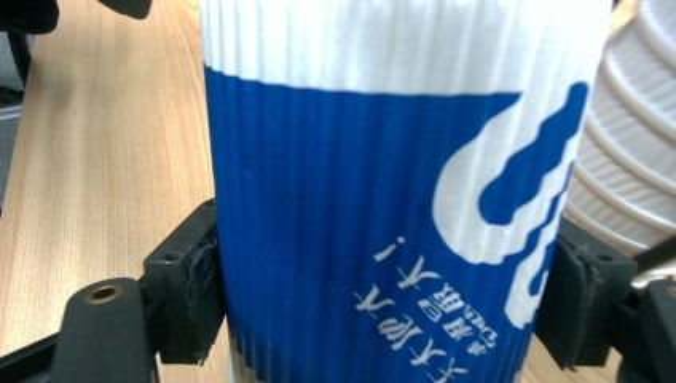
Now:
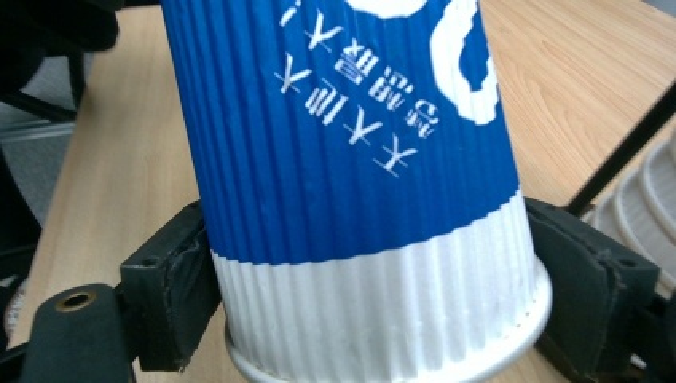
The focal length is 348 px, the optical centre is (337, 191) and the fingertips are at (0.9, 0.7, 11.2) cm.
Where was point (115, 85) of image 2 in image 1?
[62, 59]
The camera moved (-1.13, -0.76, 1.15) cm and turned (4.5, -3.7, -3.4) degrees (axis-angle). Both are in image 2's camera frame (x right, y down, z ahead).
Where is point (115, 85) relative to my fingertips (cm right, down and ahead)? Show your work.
Same point in image 1: (62, 59)
Lens distortion: small
Without the rotation = (62, 59) rotated by (-4.5, 3.7, 3.4) degrees = (110, 80)
Shift in x = 110 − 115 = -5 px, too small to triangulate
Estimated depth ≈ 27.5 cm
Right of the camera ≈ -17.7 cm
Down from the camera ≈ -8.5 cm
From the fingertips = (right, down, depth) − fingertips = (-17.7, -8.5, 27.5) − (0.9, 0.7, 11.2) = (-18.6, -9.2, 16.3) cm
Would closing now pinch that exact spot? no
